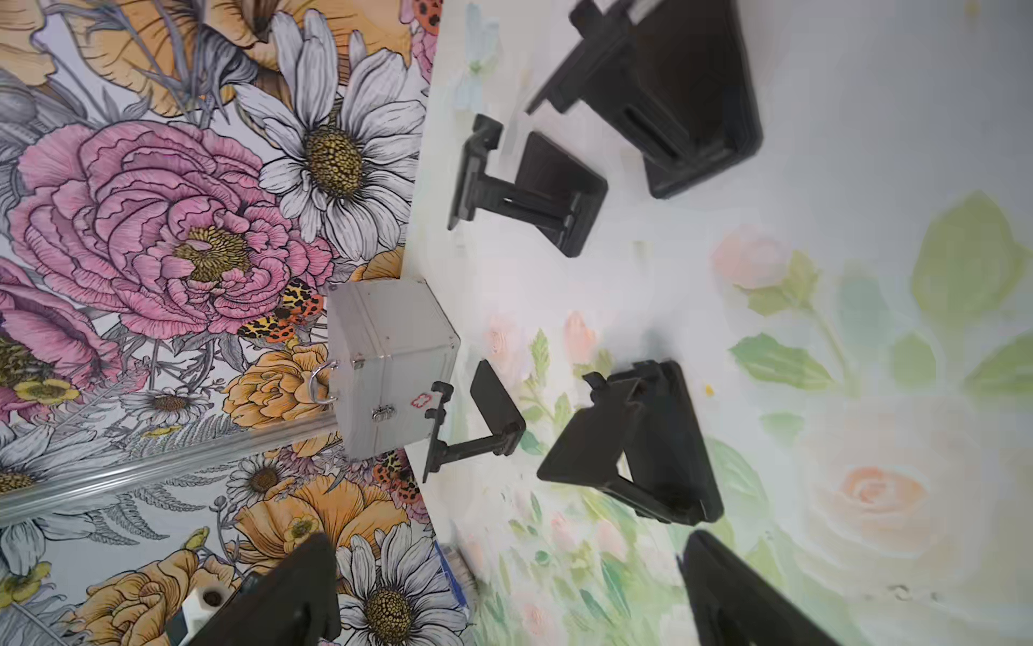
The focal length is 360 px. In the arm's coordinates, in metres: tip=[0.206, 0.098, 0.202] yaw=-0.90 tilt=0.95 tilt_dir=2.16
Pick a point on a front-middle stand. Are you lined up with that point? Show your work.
Front-middle stand: at (643, 442)
Spot straight below the gripper: (801, 350)
Gap right in the picture ≈ -0.078 m
Gap up in the picture ≈ -0.105 m
Picture right, in the arm's axes = (cos(yaw), sin(yaw)) = (cos(-0.90), sin(-0.90)) = (0.622, -0.783)
Picture up, in the arm's axes = (-sin(yaw), cos(yaw)) = (0.783, 0.622)
Move = gap right × picture right + gap up × picture up = -0.078 × (0.622, -0.783) + (-0.105) × (0.783, 0.622) = (-0.131, -0.004) m
Goal = tip + move = (0.206, 0.098) + (-0.131, -0.004) = (0.075, 0.094) m
Distance to move = √((-0.131)² + (-0.004)²) = 0.131 m
Lined up (within 0.02 m)? 0.131 ≥ 0.02, so no
